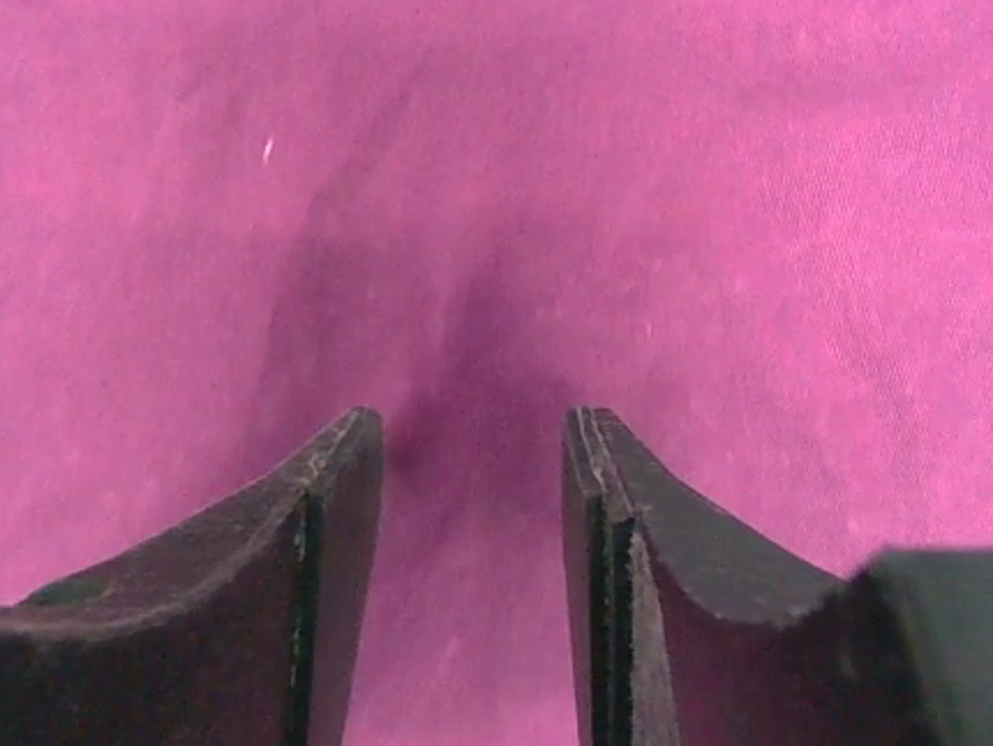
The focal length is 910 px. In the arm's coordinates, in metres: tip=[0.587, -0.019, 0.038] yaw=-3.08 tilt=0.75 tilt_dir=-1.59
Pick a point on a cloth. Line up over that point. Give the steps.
Cloth: pixel (890, 236)
Going straight down, the gripper lands at: (465, 402)
Offset right in the image: about 0.078 m
Offset up in the image: about 0.030 m
Image right, in the arm's axes = (cos(yaw), sin(yaw)) = (cos(-3.08), sin(-3.08)) = (-0.998, -0.062)
Image up, in the arm's axes = (-sin(yaw), cos(yaw)) = (0.062, -0.998)
Move = offset right * image right + offset up * image up = 0.078 * (-0.998, -0.062) + 0.030 * (0.062, -0.998) = (-0.076, -0.035) m
New position = tip + move = (0.587, -0.019) + (-0.076, -0.035) = (0.511, -0.054) m
Length of the move = sqrt((-0.076)^2 + (-0.035)^2) = 0.084 m
Lined up before the move (within 0.02 m)? 0.084 >= 0.02, so no
